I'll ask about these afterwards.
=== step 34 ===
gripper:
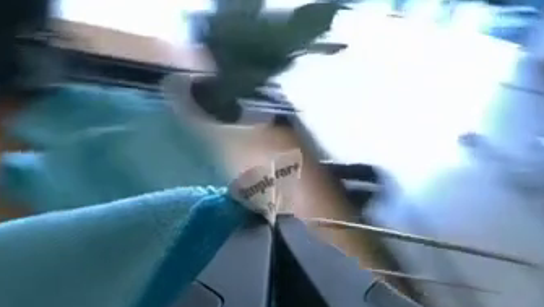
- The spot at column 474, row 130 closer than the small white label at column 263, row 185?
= No
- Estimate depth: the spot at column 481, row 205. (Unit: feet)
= 8.4
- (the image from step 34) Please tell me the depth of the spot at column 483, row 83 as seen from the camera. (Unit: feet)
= 12.6
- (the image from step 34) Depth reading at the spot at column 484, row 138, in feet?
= 10.4
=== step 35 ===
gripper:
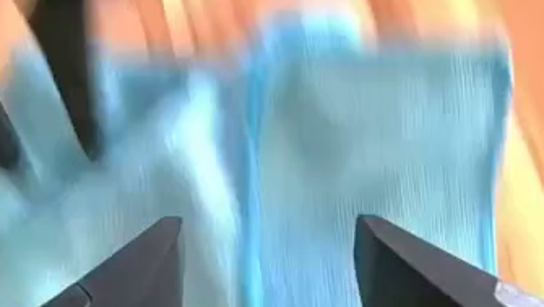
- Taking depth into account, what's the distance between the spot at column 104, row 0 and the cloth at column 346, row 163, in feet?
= 0.4
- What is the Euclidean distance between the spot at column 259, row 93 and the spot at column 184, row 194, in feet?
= 0.2
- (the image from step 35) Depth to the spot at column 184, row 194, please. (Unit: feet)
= 0.7
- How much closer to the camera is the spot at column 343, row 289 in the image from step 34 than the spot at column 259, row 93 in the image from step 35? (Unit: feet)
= 0.5
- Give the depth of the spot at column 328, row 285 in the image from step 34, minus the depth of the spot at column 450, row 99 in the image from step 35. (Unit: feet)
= -0.5
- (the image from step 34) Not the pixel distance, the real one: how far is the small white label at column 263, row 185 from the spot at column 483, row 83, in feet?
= 13.2
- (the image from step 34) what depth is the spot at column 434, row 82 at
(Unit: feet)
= 11.7
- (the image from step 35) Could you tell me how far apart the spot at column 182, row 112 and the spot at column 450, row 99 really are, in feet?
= 0.4
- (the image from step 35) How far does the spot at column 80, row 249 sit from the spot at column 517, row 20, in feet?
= 0.7
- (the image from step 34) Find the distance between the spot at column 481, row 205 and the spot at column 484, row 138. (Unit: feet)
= 2.5
